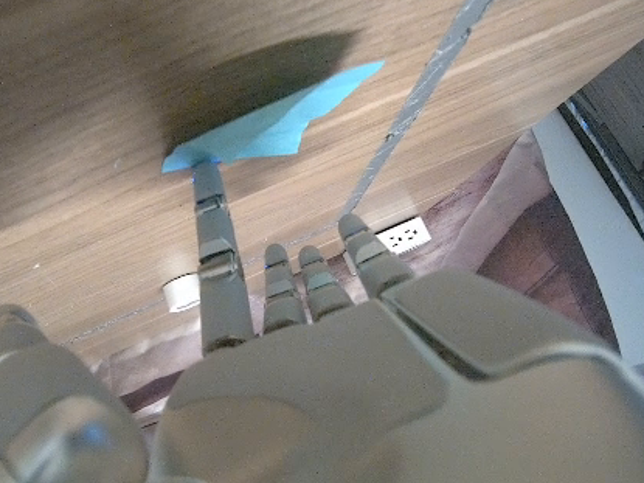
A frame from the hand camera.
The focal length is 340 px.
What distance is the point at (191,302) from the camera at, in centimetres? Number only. 33
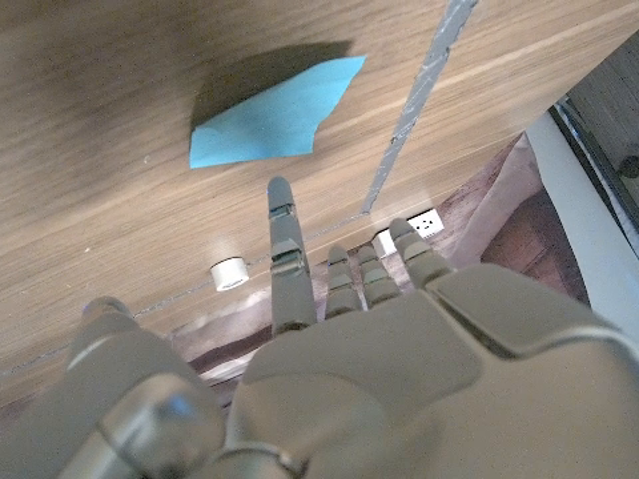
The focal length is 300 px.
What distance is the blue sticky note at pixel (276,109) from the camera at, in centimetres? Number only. 15
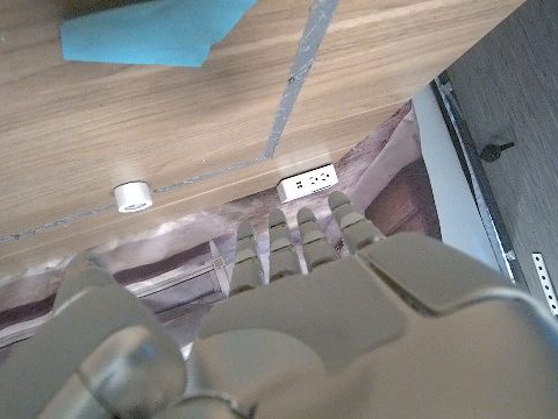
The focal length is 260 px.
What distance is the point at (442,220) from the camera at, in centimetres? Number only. 154
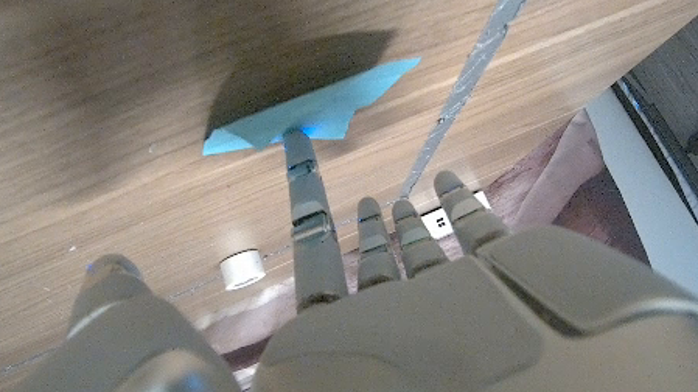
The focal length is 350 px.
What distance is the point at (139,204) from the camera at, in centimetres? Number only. 18
